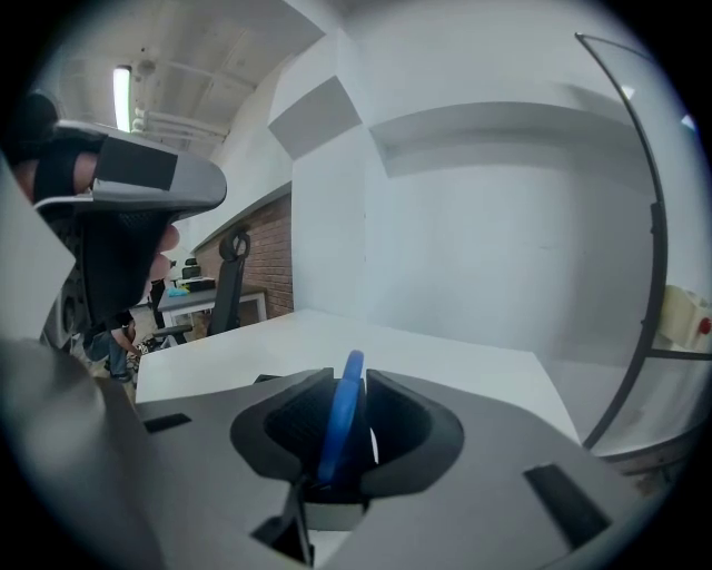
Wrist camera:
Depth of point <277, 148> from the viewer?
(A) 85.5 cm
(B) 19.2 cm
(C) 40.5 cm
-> (A)
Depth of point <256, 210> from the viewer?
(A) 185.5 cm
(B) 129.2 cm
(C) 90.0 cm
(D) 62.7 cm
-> (B)
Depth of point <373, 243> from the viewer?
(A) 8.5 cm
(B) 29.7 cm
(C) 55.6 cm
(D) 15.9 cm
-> (C)
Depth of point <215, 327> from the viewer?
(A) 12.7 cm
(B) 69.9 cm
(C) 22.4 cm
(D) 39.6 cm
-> (B)
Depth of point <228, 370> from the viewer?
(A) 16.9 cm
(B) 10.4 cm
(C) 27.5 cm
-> (C)
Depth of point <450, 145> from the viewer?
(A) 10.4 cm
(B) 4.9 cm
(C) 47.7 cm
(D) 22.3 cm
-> (C)
